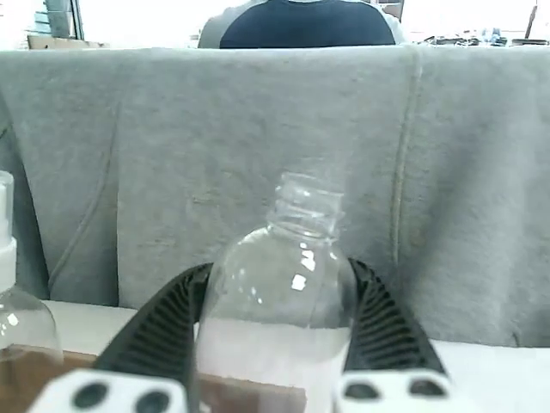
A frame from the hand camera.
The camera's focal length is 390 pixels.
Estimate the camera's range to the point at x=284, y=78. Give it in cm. 23.3
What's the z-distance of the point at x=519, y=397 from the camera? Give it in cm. 23.4
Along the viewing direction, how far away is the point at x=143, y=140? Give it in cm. 25.9
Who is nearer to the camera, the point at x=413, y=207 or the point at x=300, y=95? point at x=300, y=95
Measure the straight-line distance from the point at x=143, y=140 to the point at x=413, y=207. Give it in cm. 19.1
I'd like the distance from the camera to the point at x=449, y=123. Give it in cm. 24.2
